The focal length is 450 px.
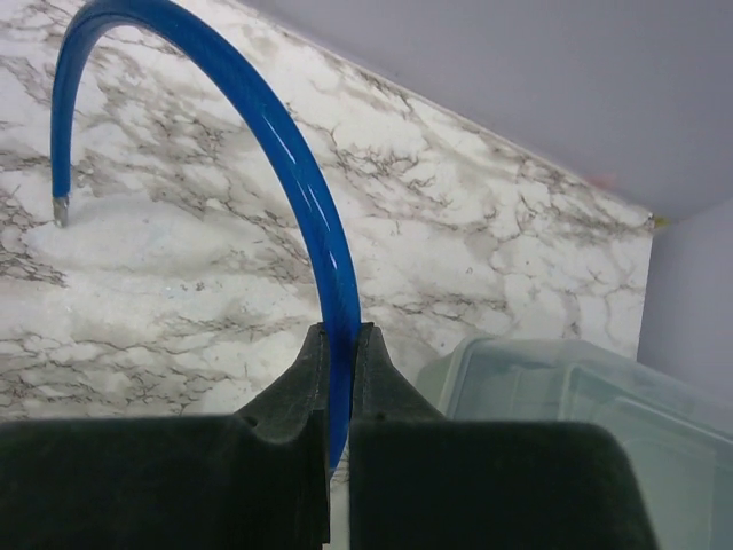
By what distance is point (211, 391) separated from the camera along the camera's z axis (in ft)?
1.23

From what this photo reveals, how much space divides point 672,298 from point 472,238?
26.2 cm

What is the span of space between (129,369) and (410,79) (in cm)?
40.6

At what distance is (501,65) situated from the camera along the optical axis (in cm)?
44.8

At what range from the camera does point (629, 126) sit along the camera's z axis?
0.46 m

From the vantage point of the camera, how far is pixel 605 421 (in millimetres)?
230

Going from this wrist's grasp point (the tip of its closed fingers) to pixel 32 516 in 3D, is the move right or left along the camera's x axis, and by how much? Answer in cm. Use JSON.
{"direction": "left", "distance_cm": 1.8}

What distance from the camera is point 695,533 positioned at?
0.23 m

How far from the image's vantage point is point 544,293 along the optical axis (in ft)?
1.61

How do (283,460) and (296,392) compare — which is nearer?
(283,460)

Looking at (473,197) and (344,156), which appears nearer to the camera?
(344,156)

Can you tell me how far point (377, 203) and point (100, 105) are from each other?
0.892 ft

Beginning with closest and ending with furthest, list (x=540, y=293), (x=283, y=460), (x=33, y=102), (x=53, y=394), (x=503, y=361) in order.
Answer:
(x=283, y=460) < (x=503, y=361) < (x=53, y=394) < (x=33, y=102) < (x=540, y=293)

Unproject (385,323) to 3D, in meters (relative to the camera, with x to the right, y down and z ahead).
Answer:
(0.015, 0.043, 0.431)

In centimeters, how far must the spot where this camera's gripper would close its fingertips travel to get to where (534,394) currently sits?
15.9

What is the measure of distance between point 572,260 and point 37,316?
52.3 cm

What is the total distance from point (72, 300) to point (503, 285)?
402 mm

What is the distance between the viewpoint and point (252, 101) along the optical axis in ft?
0.40

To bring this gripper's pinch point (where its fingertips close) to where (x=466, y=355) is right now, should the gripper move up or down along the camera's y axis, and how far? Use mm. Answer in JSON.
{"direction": "down", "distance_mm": 36}

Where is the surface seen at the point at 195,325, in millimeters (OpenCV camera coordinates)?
(-150, 41, 384)

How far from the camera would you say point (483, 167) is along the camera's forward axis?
0.51 metres

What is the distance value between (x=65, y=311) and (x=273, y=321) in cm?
16.5

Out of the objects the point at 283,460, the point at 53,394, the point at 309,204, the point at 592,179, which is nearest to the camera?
the point at 283,460

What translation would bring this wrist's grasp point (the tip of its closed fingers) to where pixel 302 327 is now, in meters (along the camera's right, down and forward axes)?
(-0.055, 0.025, 0.260)

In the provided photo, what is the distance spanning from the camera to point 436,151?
496 mm

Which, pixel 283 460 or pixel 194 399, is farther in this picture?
pixel 194 399

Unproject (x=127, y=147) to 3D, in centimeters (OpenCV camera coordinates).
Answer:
(-22.0, -11.9, 40.3)
